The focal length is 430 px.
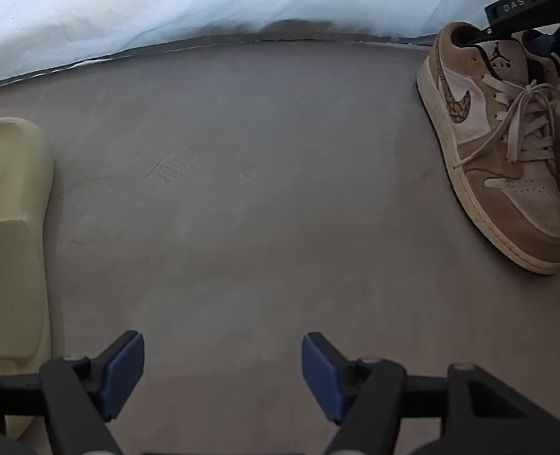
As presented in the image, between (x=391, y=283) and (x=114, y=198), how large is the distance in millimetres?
208

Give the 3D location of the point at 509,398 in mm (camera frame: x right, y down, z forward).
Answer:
(52, 37, 79)

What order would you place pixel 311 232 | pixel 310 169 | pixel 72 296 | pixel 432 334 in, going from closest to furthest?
pixel 72 296
pixel 432 334
pixel 311 232
pixel 310 169

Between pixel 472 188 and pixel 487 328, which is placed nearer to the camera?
pixel 487 328

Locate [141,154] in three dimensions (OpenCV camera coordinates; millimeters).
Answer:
(-108, -58, 321)

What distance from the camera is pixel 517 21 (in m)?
0.315

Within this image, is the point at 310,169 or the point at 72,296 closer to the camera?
the point at 72,296

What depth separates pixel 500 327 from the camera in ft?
0.933

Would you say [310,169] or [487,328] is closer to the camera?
[487,328]

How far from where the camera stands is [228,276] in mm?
276

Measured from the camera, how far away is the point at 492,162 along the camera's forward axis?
323 mm

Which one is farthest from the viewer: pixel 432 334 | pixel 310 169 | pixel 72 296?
pixel 310 169

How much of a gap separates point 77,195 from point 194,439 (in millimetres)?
194

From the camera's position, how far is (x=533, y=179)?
313 millimetres

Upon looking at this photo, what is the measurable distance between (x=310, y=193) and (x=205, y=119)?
11.2 centimetres

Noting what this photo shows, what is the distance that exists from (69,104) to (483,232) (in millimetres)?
372

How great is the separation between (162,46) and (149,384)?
0.319m

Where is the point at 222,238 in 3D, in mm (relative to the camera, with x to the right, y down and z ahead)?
(-39, 7, 291)

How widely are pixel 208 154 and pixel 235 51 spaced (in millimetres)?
148

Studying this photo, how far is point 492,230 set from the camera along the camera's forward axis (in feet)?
1.013

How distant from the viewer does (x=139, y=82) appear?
0.367 m

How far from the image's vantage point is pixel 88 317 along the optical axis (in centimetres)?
24.5

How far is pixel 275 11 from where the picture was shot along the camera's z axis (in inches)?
15.72
